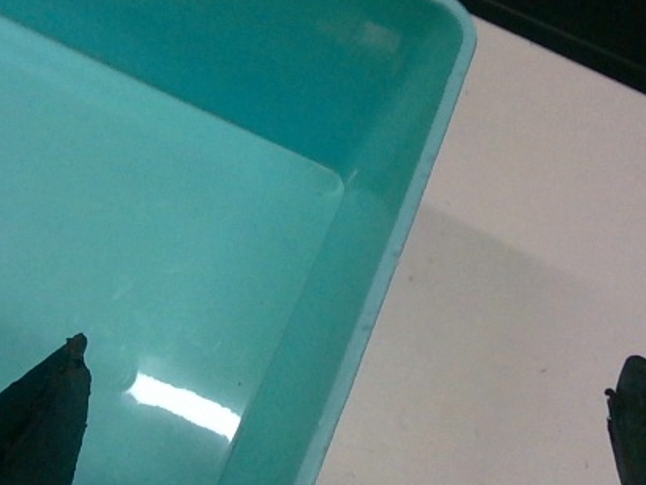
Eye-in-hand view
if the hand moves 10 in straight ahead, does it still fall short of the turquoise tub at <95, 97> no
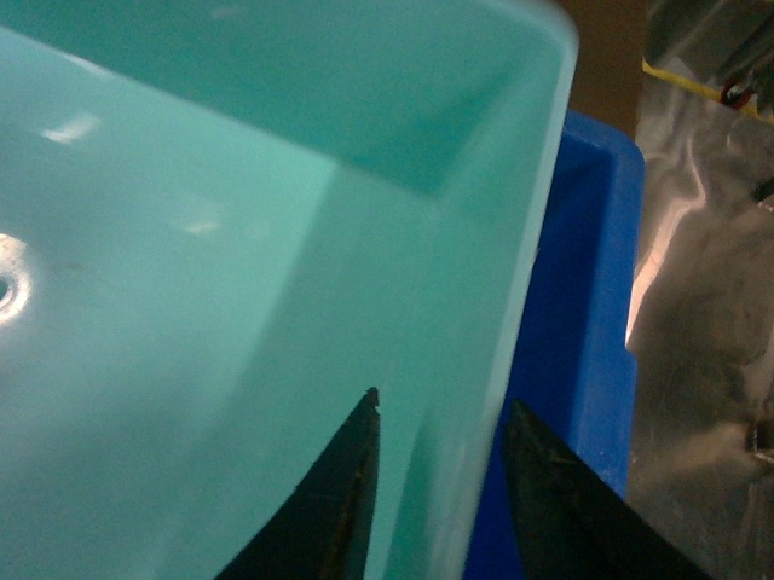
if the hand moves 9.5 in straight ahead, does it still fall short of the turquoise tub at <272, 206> no
